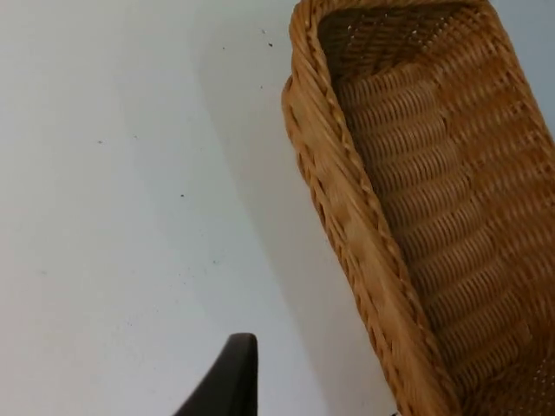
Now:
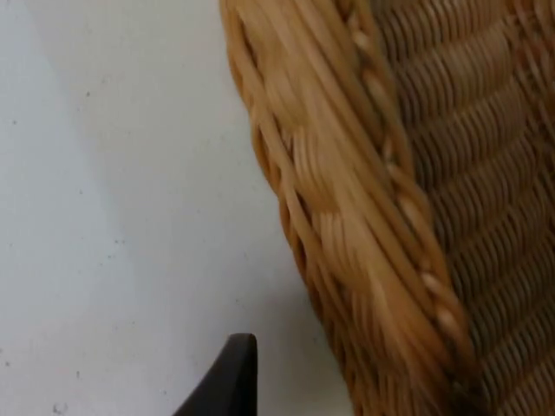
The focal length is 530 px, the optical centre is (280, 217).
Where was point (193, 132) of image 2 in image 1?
[276, 160]
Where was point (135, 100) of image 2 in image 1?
[250, 145]
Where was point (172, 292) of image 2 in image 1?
[268, 228]
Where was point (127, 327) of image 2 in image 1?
[249, 239]
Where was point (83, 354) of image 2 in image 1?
[232, 247]
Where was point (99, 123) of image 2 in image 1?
[236, 154]
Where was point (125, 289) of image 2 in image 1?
[248, 223]
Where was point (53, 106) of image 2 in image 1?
[219, 146]
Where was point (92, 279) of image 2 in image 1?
[235, 217]
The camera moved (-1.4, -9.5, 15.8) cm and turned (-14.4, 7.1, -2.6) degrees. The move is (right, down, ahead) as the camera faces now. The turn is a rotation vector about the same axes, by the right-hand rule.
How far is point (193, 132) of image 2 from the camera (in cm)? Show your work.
Match in image 1: (276, 160)
Lens distortion: small
Without the rotation = (276, 160) rotated by (14.4, -7.1, 2.6) degrees = (213, 15)
Parallax in y = 15 − 132 = -117 px
Pixels from centre = 15 − 217 = -202 px
Depth = (focal length × move down − pixels from centre × move ahead) ÷ parallax = (530 × (-9.5) − (-202) × 15.8) ÷ (-117) = (-5035 − (-3191.6)) ÷ (-117) = -1843.4 ÷ (-117) = 15.8 cm
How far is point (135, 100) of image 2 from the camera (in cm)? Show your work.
Match in image 1: (250, 145)
Lens distortion: small
Without the rotation = (250, 145) rotated by (14.4, -7.1, 2.6) degrees = (185, -4)
Parallax in y = -4 − 100 = -104 px
Pixels from centre = -4 − 217 = -221 px
Depth = (focal length × move down − pixels from centre × move ahead) ÷ parallax = (530 × (-9.5) − (-221) × 15.8) ÷ (-104) = (-5035 − (-3491.8)) ÷ (-104) = -1543.2 ÷ (-104) = 14.8 cm
